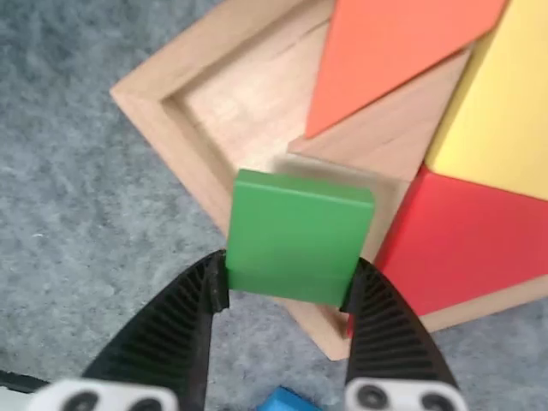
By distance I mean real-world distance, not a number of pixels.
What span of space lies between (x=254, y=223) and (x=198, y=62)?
0.147ft

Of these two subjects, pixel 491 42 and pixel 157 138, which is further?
pixel 157 138

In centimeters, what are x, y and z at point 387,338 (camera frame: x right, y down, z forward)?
(2.7, 3.2, 9.0)

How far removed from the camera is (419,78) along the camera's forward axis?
0.10m

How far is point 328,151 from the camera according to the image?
0.11 meters

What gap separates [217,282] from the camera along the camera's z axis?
10.9cm

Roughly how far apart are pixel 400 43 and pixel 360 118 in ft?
0.07

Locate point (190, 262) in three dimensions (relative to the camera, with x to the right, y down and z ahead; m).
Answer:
(-0.029, 0.023, 0.144)

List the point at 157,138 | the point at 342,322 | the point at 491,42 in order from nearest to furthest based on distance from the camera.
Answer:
the point at 491,42 < the point at 157,138 < the point at 342,322

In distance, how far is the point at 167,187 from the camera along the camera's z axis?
0.421 feet

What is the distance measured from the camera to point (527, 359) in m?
0.15

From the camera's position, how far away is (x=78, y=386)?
72 millimetres

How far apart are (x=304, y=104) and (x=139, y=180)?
0.06 m

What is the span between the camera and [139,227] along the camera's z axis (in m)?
0.14

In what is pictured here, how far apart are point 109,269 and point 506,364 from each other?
16.3cm

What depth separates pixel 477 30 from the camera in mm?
88

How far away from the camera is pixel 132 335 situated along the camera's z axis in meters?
0.09

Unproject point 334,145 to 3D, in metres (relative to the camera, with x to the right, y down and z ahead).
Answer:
(0.018, -0.015, 0.106)

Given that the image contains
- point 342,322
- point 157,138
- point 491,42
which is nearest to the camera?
point 491,42

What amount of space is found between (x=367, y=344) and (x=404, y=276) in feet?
0.15

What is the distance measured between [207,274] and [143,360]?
0.03 meters

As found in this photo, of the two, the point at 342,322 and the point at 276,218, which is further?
the point at 342,322

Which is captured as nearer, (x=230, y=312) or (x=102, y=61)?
(x=102, y=61)
